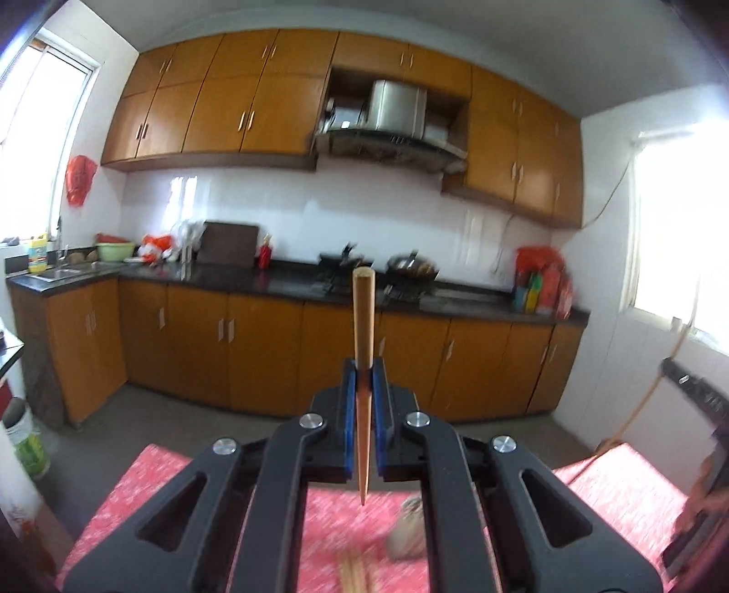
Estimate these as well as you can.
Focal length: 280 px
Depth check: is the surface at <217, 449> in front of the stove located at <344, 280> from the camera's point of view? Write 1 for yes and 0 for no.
1
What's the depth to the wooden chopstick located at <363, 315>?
0.10 m.
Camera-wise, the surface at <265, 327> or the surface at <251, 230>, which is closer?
The surface at <265, 327>.
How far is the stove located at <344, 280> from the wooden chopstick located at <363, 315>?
1.46 m.
